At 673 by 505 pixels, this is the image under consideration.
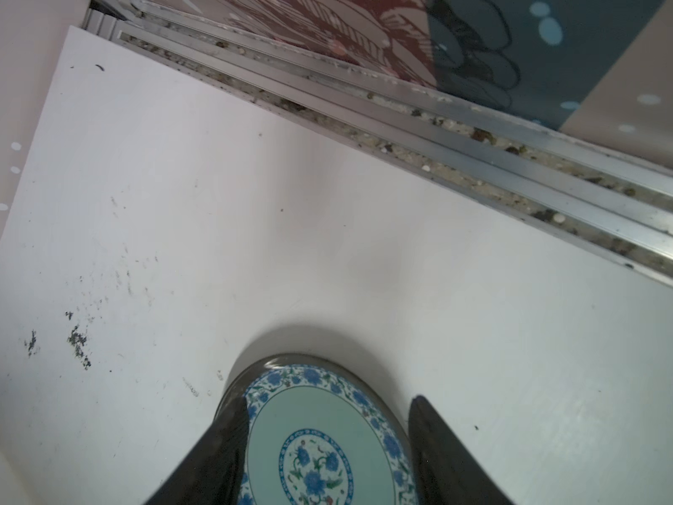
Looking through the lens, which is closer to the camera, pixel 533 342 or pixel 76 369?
pixel 533 342

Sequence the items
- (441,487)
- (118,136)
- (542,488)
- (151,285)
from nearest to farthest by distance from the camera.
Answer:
(441,487)
(542,488)
(151,285)
(118,136)

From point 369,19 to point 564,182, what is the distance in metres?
0.15

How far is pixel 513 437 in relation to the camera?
6.03 inches

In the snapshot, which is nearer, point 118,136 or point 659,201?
point 659,201

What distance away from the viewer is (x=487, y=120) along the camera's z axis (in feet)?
0.64

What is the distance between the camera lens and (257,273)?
216mm

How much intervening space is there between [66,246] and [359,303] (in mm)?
341

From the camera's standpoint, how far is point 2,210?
36.5cm

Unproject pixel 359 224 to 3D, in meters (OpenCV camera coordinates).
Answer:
(0.015, -0.017, 0.189)

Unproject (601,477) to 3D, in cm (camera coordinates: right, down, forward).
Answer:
(12.6, 10.0, 14.0)

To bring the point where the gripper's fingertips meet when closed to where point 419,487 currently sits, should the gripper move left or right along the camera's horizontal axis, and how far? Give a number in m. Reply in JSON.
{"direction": "right", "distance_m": 0.028}

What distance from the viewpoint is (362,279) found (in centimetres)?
18.6

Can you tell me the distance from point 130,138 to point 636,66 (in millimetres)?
370

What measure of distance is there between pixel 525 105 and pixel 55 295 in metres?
0.47

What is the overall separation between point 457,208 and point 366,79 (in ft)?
0.47

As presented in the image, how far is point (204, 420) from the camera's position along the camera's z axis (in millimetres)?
227

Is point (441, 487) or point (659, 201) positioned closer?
point (441, 487)

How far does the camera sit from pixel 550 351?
0.15 meters

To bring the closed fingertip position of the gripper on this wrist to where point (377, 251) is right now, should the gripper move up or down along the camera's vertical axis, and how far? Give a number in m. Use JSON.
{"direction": "up", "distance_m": 0.050}

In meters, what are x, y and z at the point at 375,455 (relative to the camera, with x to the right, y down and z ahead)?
(0.024, 0.117, 0.177)

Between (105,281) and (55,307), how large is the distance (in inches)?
3.60

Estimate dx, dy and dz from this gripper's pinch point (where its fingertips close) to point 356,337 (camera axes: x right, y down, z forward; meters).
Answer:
(0.016, 0.003, 0.091)

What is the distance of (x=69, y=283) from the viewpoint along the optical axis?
30.3 cm

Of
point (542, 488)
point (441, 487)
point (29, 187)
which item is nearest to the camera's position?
point (441, 487)

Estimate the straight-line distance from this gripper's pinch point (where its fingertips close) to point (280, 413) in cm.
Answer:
12.5

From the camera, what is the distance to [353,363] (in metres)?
0.19
